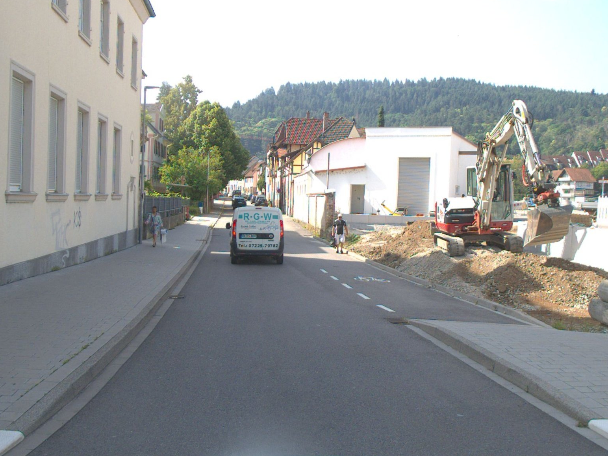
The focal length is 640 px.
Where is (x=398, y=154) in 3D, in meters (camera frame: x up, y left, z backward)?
(4.95, -6.67, -45.23)

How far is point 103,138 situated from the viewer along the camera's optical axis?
19808mm

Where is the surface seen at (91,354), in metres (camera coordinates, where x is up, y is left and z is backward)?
(-1.26, 2.22, -6.61)

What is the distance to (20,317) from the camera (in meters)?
8.36

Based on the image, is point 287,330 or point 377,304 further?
point 377,304

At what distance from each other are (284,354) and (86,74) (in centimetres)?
1242

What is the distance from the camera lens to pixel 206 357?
704 cm

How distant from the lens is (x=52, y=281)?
12435mm

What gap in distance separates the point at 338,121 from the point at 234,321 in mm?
65116

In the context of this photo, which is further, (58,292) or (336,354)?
(58,292)

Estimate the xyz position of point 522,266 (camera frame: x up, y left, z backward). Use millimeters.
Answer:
(-858, -5118, -15033)

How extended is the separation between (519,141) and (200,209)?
171 feet

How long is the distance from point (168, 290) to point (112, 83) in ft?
34.0

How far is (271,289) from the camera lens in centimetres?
1422

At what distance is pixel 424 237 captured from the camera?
25.0 metres

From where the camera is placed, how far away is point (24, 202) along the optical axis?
12274 mm

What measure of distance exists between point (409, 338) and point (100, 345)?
397 centimetres

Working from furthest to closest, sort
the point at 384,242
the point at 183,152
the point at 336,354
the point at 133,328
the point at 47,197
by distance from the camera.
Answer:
the point at 183,152 → the point at 384,242 → the point at 47,197 → the point at 133,328 → the point at 336,354

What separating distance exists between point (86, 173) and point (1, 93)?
6.64 m

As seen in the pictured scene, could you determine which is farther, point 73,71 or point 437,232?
point 437,232

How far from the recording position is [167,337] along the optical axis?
8.20m

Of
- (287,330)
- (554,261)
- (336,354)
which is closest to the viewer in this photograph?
(336,354)

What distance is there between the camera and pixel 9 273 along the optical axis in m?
11.6
